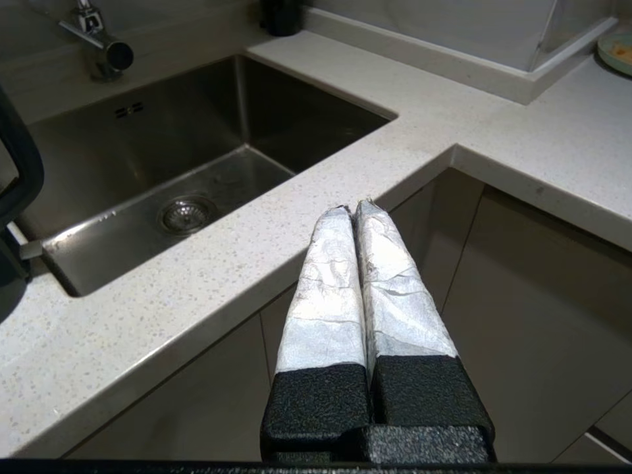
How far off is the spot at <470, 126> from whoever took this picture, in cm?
I'd say 62.3 centimeters.
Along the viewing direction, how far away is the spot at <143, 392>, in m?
It's about 0.360 meters away.
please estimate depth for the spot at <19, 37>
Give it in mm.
About 661 millimeters.
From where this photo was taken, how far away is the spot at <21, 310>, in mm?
That's 378 millimeters.
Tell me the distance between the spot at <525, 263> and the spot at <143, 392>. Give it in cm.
It's about 53.7 centimeters.
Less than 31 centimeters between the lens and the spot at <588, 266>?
No.
